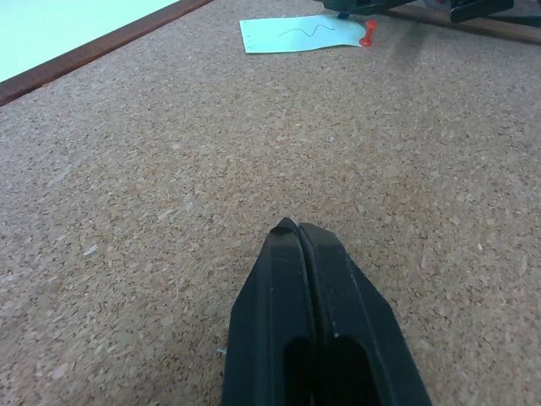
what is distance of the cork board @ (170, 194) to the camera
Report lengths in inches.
About 5 inches.
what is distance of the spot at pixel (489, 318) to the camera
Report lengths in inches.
About 4 inches.
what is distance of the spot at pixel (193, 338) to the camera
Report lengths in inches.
About 3 inches.
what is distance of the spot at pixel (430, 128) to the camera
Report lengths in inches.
About 6 inches.
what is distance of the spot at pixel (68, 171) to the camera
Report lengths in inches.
About 5 inches.
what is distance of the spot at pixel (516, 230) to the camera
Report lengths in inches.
About 4 inches.
